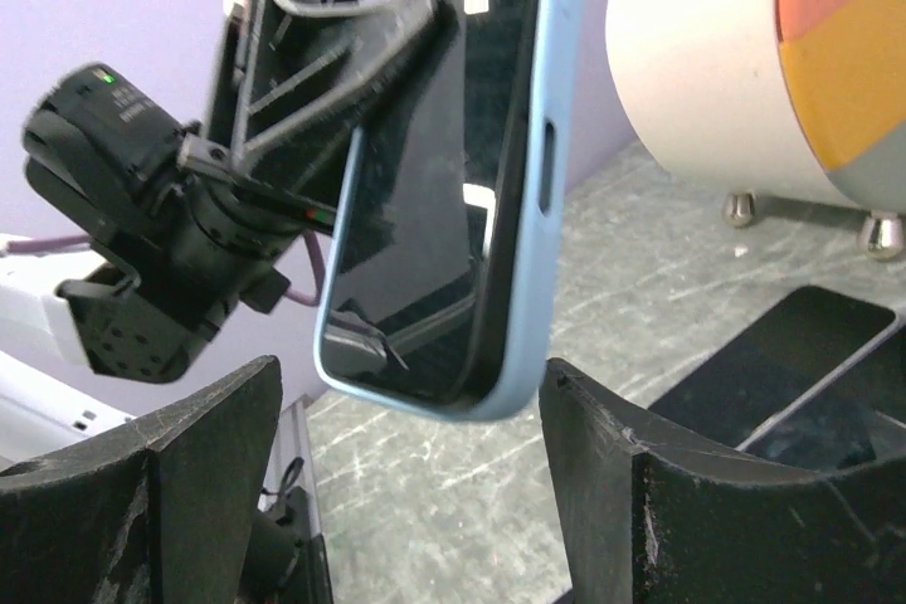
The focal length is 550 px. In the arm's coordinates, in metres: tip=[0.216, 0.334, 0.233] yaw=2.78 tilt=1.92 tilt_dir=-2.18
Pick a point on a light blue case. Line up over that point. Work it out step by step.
Light blue case: at (517, 384)
Spot straight below the gripper: (411, 368)
Error right in the picture ~ 0.030 m
Error up in the picture ~ -0.040 m
Picture right, in the arm's axes = (cos(yaw), sin(yaw)) = (cos(2.78), sin(2.78)) = (-0.935, 0.354)
Picture up, in the arm's axes = (-sin(yaw), cos(yaw)) = (-0.354, -0.935)
Move = error right * picture right + error up * picture up = 0.030 * (-0.935, 0.354) + (-0.040) * (-0.354, -0.935) = (-0.014, 0.048) m
Goal = tip + move = (0.216, 0.334) + (-0.014, 0.048) = (0.202, 0.382) m
Distance to move = sqrt((-0.014)**2 + 0.048**2) = 0.050 m
Lined up before the move (within 0.02 m)? 0.050 >= 0.02, so no
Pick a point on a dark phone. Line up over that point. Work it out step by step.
Dark phone: at (420, 273)
Spot straight below the gripper: (411, 368)
Error right in the picture ~ 0.021 m
Error up in the picture ~ -0.014 m (measured parallel to the ground, though from here the point appears above the landing spot)
Picture right, in the arm's axes = (cos(yaw), sin(yaw)) = (cos(2.78), sin(2.78)) = (-0.935, 0.354)
Picture up, in the arm's axes = (-sin(yaw), cos(yaw)) = (-0.354, -0.935)
Move = error right * picture right + error up * picture up = 0.021 * (-0.935, 0.354) + (-0.014) * (-0.354, -0.935) = (-0.015, 0.021) m
Goal = tip + move = (0.216, 0.334) + (-0.015, 0.021) = (0.201, 0.355) m
Distance to move = sqrt((-0.015)**2 + 0.021**2) = 0.026 m
Lined up before the move (within 0.02 m)? 0.026 >= 0.02, so no
